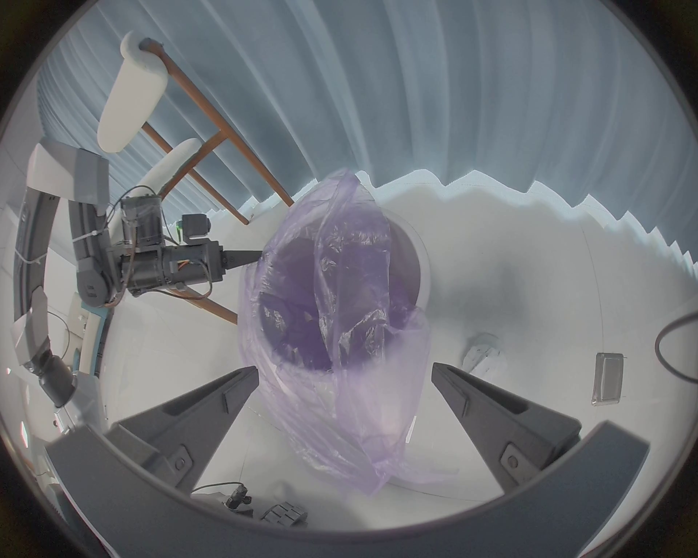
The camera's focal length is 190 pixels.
Camera distance of the surface at (447, 185) in cm? Round it. Don't use digits.
Answer: forty-eight centimetres
Give me the depth of the surface at (366, 113). Use cm. Round it. Don't use digits.
Answer: thirty-six centimetres
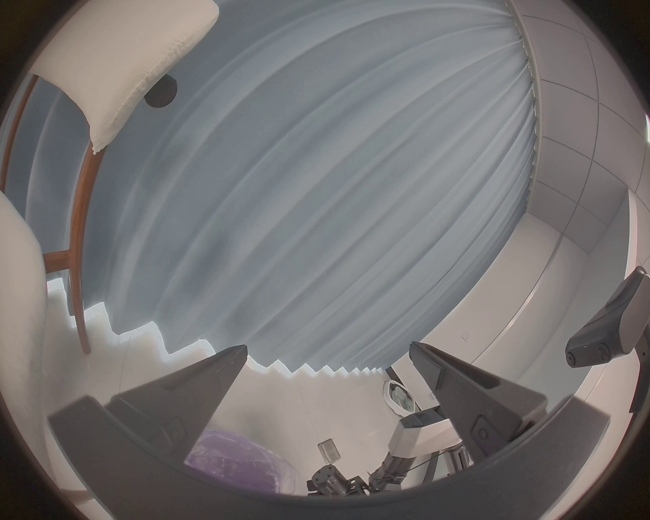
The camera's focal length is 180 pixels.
Camera distance of the surface at (383, 183) in cm? Round it. Don't use digits.
Answer: forty-six centimetres
Give me the depth of the surface at (200, 294). Use cm. Round it. Don't use digits.
Answer: forty-one centimetres
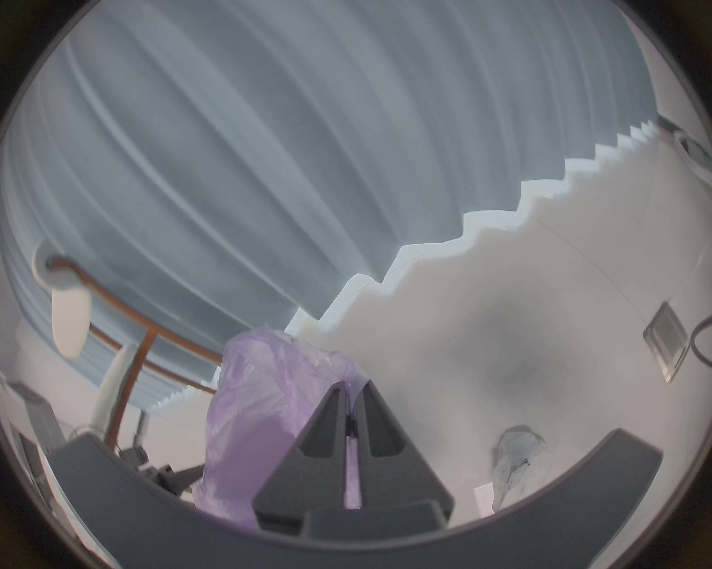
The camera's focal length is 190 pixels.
Camera distance of the surface at (482, 249) in cm? Round it. Don't use digits.
Answer: forty-one centimetres
Give me the depth of the surface at (283, 258). Use cm. Round it. Don't use digits.
Answer: forty-four centimetres
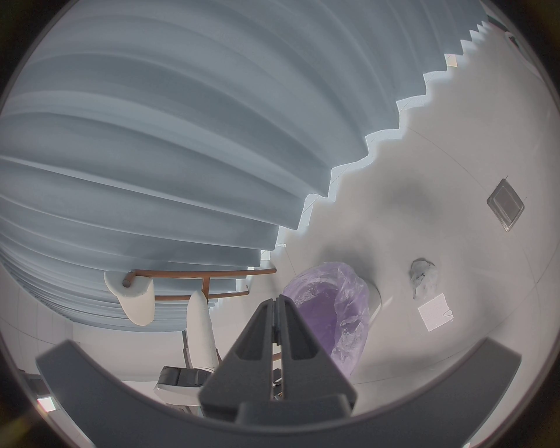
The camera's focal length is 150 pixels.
Camera distance of the surface at (273, 295) in cm? Round it. Don't use digits.
Answer: eighty-two centimetres
Give me the depth of the surface at (358, 203). Use cm. Round it. Don't use digits.
Answer: fifty-five centimetres
